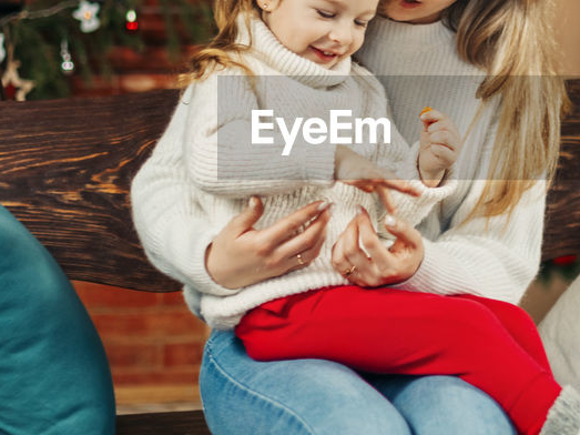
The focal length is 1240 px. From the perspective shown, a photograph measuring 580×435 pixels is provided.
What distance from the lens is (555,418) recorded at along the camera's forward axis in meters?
1.40

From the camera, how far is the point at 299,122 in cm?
150

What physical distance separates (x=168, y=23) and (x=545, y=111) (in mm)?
1429

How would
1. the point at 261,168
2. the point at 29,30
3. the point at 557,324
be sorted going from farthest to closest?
the point at 29,30 > the point at 557,324 > the point at 261,168

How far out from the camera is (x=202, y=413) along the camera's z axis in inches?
70.2

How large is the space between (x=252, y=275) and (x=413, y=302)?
0.19 meters

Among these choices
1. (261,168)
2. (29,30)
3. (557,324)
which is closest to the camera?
(261,168)

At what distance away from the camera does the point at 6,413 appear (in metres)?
1.45

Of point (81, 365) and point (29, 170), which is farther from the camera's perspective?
point (29, 170)

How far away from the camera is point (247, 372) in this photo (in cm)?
152

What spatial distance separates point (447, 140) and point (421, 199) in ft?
0.26

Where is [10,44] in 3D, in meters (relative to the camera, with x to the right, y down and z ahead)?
(-0.63, -0.39, 2.86)

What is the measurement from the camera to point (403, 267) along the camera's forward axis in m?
1.48

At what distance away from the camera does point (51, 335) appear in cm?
147

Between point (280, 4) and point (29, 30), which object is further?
point (29, 30)

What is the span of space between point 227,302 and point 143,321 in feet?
5.66

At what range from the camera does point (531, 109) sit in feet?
5.51

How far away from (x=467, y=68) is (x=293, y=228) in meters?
0.43

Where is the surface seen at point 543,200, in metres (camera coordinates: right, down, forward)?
(0.35, -0.02, 1.67)

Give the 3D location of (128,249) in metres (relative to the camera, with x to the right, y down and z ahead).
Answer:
(-0.23, 0.04, 1.83)

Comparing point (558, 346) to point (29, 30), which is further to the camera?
point (29, 30)

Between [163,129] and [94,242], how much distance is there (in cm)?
19

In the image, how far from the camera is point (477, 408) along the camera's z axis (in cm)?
141
